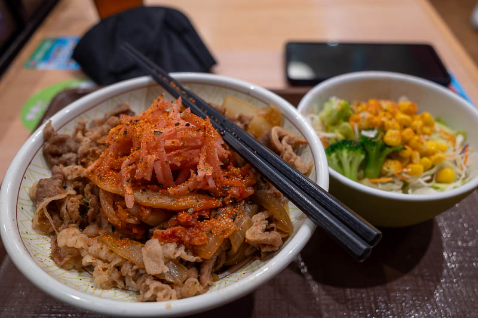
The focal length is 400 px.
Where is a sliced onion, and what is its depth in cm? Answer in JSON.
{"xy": [159, 197], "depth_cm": 20.8}
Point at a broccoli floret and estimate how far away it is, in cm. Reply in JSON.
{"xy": [375, 152], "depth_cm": 28.5}
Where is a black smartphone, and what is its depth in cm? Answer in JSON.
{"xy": [361, 59], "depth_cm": 42.6}
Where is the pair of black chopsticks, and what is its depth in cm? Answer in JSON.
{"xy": [275, 170], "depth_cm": 21.8}
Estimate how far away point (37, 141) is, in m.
0.238
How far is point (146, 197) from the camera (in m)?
0.207
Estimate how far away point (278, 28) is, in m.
0.512
